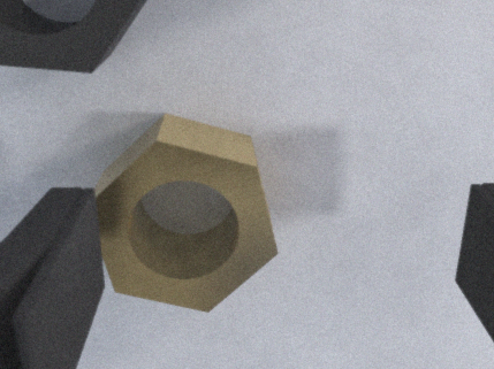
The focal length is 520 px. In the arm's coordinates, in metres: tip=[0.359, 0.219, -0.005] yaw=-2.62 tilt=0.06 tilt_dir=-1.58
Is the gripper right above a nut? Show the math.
Nut: at (172, 254)
Going straight down, the gripper lands at: (267, 172)
Error right in the image ≈ -0.025 m
Error up in the image ≈ -0.017 m
Image right, in the arm's axes = (cos(yaw), sin(yaw)) = (cos(-2.62), sin(-2.62)) = (-0.867, -0.498)
Image up, in the arm's axes = (-sin(yaw), cos(yaw)) = (0.498, -0.867)
Move = error right · image right + error up · image up = -0.025 · (-0.867, -0.498) + (-0.017) · (0.498, -0.867) = (0.013, 0.027) m
New position = tip + move = (0.359, 0.219) + (0.013, 0.027) = (0.372, 0.246) m
Distance to move = √(0.013² + 0.027²) = 0.030 m
Lined up (within 0.02 m)? 0.030 ≥ 0.02, so no
